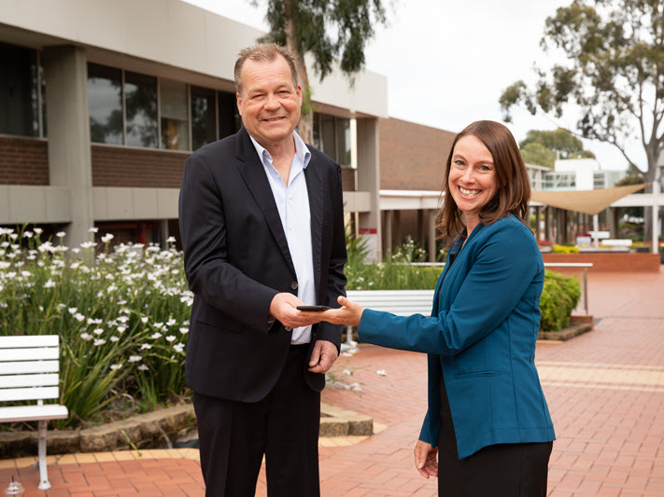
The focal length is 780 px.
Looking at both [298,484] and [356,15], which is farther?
[356,15]

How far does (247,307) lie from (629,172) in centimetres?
8196

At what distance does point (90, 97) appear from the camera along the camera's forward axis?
15380 mm

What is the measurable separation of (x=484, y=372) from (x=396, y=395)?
555 centimetres

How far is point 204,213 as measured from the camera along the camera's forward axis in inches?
96.0

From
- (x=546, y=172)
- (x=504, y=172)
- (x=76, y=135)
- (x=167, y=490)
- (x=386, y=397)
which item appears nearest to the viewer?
(x=504, y=172)

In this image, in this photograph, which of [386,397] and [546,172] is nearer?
[386,397]

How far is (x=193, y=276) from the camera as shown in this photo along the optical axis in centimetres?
243

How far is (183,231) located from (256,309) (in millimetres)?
386

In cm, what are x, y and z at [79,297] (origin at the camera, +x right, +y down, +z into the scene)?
(-195, 38, 606)

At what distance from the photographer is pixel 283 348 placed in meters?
2.53

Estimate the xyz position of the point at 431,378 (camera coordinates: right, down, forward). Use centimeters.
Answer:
(31, 40, 242)

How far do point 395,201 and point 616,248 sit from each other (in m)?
9.09

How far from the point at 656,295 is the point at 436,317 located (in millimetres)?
19813

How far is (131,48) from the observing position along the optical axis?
14.9 meters

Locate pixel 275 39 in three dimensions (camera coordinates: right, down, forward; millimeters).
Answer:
(-1202, -4416, 16456)

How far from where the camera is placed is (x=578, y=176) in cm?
6727

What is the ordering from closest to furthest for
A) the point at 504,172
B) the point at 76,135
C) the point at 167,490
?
the point at 504,172 → the point at 167,490 → the point at 76,135

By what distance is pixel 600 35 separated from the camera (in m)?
36.4

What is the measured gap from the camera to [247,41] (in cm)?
1900

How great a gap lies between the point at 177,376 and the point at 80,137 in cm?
895

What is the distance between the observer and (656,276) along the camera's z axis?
88.9 feet

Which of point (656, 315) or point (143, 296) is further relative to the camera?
point (656, 315)
